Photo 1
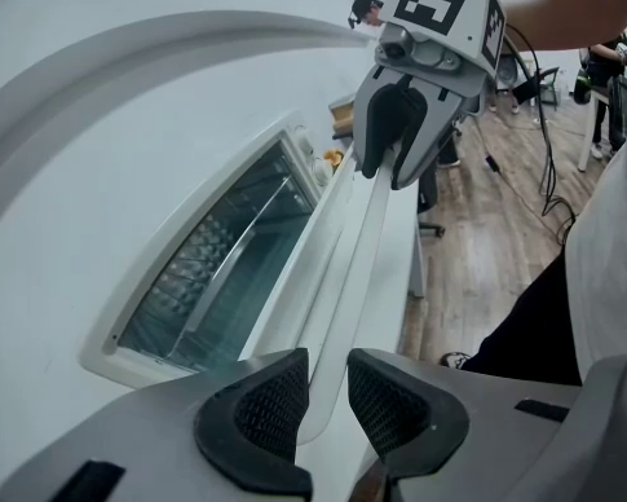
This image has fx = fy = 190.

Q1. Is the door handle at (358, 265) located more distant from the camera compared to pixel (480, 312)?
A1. no

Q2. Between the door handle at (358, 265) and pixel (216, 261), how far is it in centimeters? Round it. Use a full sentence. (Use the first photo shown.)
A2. The actual distance between pixel (216, 261) and the door handle at (358, 265) is close to 40 centimeters.

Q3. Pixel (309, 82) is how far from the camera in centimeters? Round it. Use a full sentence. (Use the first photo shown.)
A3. Seen from the camera, pixel (309, 82) lies at a depth of 107 centimeters.

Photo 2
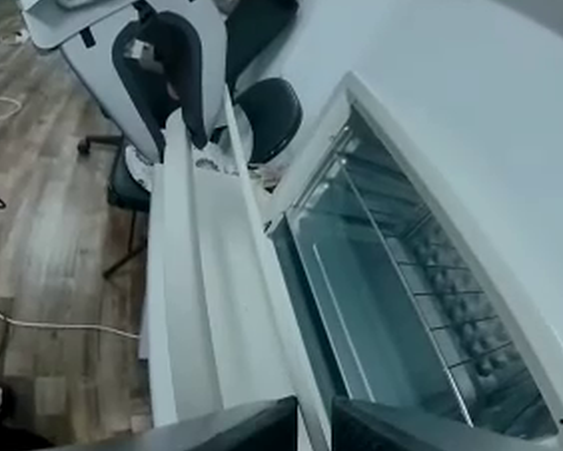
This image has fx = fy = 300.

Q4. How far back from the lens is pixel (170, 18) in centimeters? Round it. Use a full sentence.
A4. Relative to the camera, pixel (170, 18) sits at a depth of 17 centimeters.

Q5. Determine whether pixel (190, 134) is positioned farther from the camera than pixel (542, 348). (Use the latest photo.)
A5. yes

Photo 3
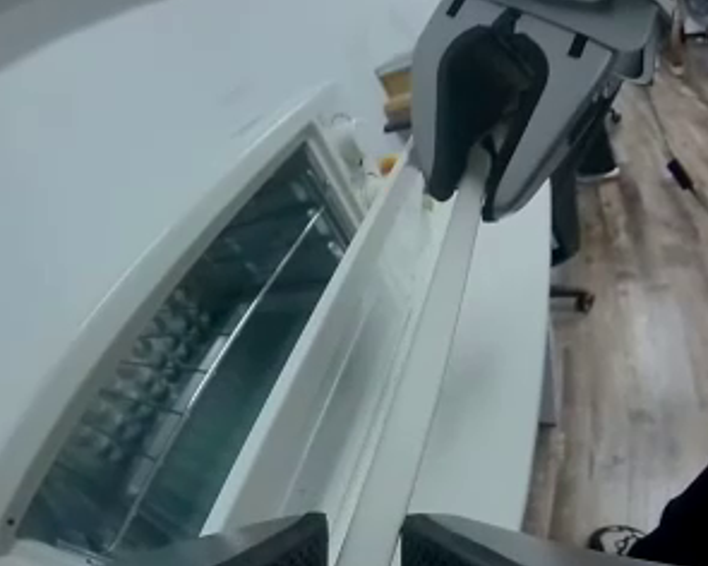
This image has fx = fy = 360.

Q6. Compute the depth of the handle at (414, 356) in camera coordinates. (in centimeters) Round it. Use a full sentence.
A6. The range from the camera to the handle at (414, 356) is 13 centimeters.

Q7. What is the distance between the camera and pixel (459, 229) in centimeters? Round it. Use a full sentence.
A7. The camera is separated from pixel (459, 229) by 17 centimeters.

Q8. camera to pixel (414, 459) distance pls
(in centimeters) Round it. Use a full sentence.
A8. From the viewpoint of this photo, pixel (414, 459) is 10 centimeters away.

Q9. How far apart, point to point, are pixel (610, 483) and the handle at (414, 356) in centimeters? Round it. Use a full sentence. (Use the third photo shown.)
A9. Pixel (610, 483) and the handle at (414, 356) sit about 102 centimeters from each other.

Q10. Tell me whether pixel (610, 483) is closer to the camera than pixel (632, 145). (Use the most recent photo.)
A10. yes

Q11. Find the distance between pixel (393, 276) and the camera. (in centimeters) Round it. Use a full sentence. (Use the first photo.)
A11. The distance between the lens and pixel (393, 276) is 32 centimeters.

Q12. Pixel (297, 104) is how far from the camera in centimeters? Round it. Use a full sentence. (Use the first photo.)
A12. In camera coordinates, pixel (297, 104) has a depth of 98 centimeters.

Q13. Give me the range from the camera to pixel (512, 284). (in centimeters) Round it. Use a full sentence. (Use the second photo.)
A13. Measured from the camera, pixel (512, 284) is 13 centimeters away.

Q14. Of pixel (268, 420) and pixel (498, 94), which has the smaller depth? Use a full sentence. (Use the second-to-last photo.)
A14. Weighing pixel (268, 420) against pixel (498, 94) for camera distance, the nearer is pixel (268, 420).

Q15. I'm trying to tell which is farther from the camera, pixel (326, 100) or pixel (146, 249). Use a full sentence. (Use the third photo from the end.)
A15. Measured from the camera, the farther of pixel (326, 100) and pixel (146, 249) is pixel (326, 100).

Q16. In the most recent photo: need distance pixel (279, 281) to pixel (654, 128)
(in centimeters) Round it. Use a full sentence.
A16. The estimated distance from pixel (654, 128) to pixel (279, 281) is 251 centimeters.

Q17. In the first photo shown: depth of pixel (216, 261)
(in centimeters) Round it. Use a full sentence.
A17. Pixel (216, 261) sits 43 centimeters from the camera.

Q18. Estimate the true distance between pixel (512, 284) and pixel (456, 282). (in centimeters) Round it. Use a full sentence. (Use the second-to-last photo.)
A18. The distance separating pixel (512, 284) and pixel (456, 282) is roughly 30 centimeters.

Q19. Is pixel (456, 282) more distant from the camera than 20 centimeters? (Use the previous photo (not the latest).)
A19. yes

